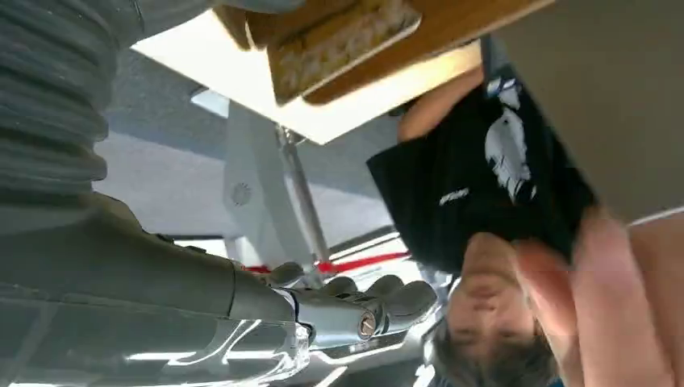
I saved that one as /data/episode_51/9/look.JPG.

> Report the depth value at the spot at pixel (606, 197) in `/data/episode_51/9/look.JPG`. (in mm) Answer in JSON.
{"estimate_mm": 210}
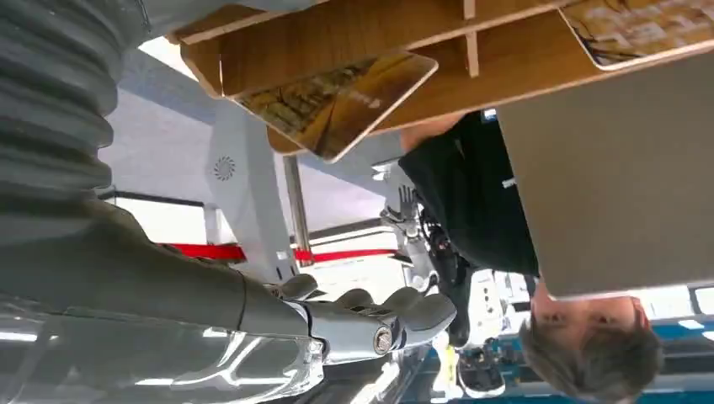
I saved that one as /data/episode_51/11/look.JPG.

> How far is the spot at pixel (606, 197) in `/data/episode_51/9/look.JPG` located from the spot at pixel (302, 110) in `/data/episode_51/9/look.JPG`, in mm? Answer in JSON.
{"estimate_mm": 328}
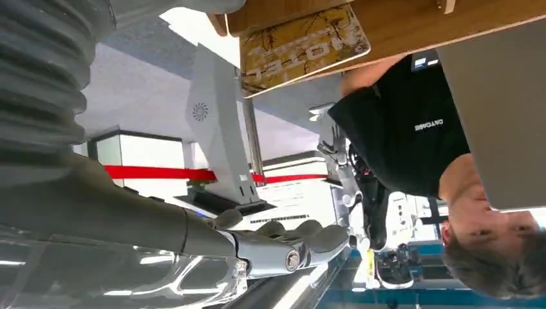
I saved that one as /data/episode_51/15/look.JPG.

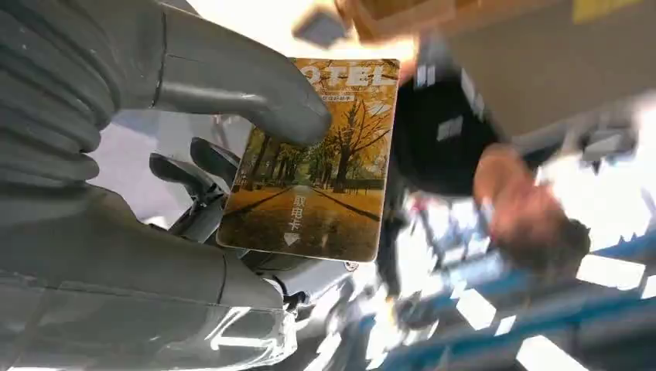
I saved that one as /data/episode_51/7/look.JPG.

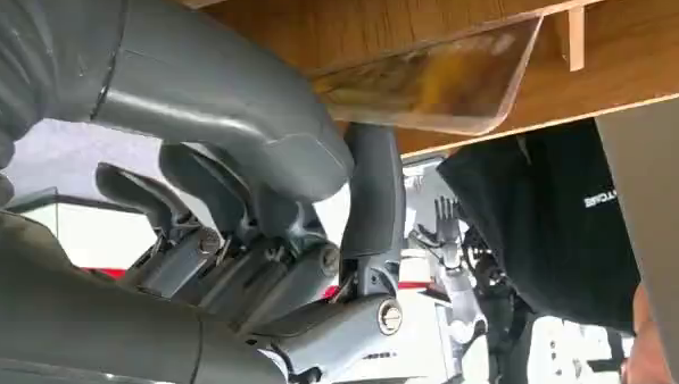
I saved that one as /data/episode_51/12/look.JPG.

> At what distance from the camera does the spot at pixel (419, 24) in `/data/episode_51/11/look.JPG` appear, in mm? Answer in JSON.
{"estimate_mm": 138}
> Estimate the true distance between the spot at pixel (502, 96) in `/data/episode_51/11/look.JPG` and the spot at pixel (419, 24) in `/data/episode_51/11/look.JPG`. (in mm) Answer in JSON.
{"estimate_mm": 47}
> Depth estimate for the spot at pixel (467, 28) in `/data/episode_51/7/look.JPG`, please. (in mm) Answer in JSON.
{"estimate_mm": 429}
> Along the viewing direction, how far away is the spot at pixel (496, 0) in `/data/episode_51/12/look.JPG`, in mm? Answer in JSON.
{"estimate_mm": 123}
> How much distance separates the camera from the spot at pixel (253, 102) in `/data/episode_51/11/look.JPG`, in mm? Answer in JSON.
{"estimate_mm": 151}
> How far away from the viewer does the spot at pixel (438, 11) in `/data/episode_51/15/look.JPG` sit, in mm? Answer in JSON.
{"estimate_mm": 144}
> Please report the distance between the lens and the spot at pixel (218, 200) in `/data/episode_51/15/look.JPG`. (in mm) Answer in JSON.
{"estimate_mm": 1251}
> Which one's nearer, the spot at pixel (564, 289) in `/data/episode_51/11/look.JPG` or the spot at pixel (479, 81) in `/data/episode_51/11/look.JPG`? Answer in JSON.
{"estimate": "spot at pixel (479, 81) in `/data/episode_51/11/look.JPG`"}
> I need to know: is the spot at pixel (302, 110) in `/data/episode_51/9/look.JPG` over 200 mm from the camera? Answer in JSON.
{"estimate": true}
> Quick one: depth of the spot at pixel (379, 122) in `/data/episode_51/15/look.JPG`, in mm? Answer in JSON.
{"estimate_mm": 712}
